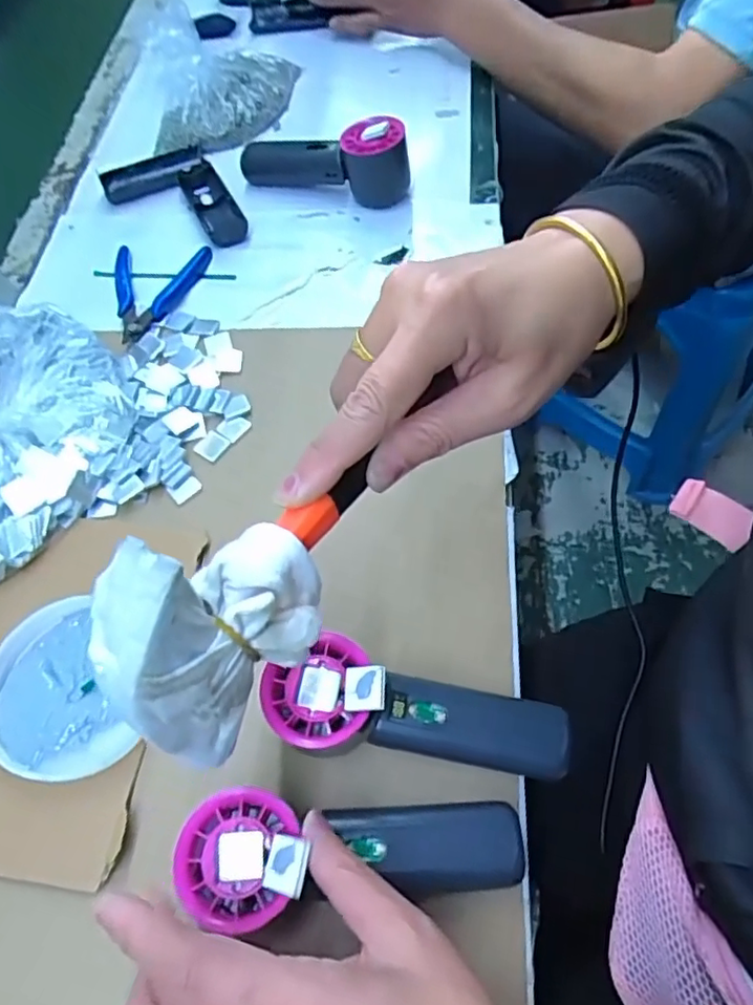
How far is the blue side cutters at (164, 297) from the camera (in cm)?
53.0
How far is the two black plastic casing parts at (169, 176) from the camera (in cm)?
58.8
